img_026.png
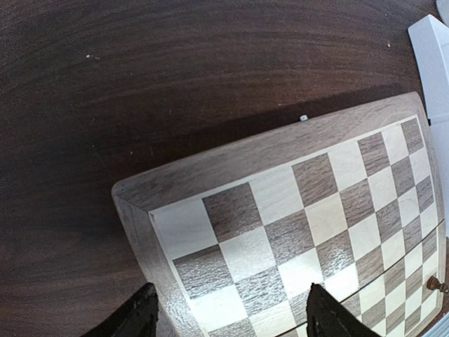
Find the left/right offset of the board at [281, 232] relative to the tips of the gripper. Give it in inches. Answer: 1.2 inches to the right
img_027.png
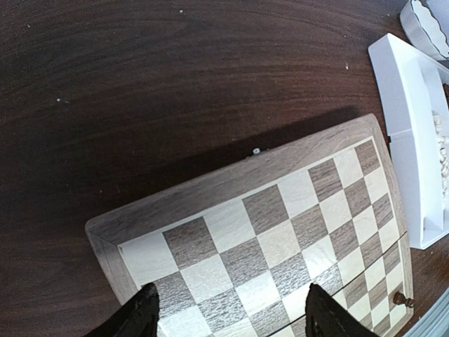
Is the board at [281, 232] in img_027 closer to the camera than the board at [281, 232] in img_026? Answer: no
